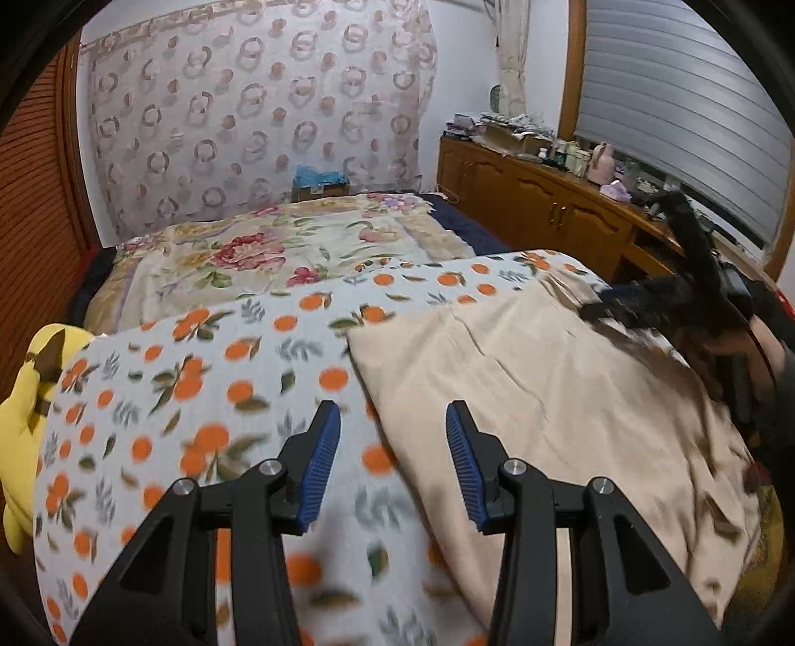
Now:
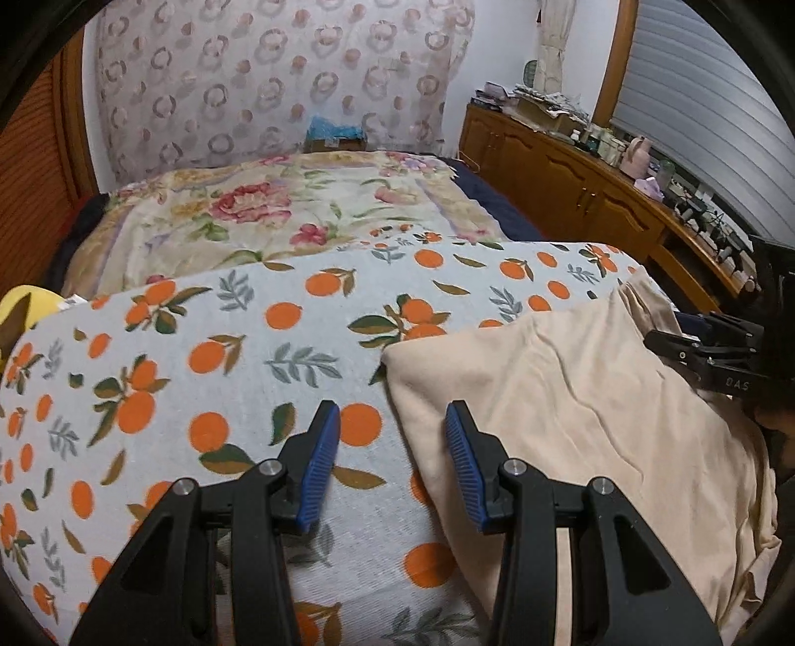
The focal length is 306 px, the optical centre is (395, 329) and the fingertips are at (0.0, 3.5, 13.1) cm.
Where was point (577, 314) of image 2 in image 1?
[495, 302]
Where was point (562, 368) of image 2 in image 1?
[473, 339]
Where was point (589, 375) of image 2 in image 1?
[498, 341]
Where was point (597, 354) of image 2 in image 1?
[509, 327]
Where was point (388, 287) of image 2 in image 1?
[354, 301]
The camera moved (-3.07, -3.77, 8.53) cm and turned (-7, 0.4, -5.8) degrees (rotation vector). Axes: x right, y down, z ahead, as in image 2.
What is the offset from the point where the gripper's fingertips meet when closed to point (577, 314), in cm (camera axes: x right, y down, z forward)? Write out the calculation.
Match in image 1: (495, 302)
Lens distortion: too large to triangulate
Depth ≈ 18.6 cm
Right of the camera ≈ 12.7 cm
Down from the camera ≈ -1.0 cm
From the fingertips = (right, down, depth) - fingertips = (12.7, -1.0, 18.6) - (0.0, 3.5, 13.1) = (12.7, -4.5, 5.5) cm
Between the fingers? no
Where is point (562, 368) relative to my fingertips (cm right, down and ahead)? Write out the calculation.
Match in image 1: (473, 339)
Lens distortion: too large to triangulate
Depth ≈ 15.0 cm
Right of the camera ≈ 9.2 cm
Down from the camera ≈ 2.1 cm
From the fingertips = (right, down, depth) - fingertips = (9.2, 2.1, 15.0) - (0.0, 3.5, 13.1) = (9.2, -1.4, 1.9) cm
Between the fingers? no
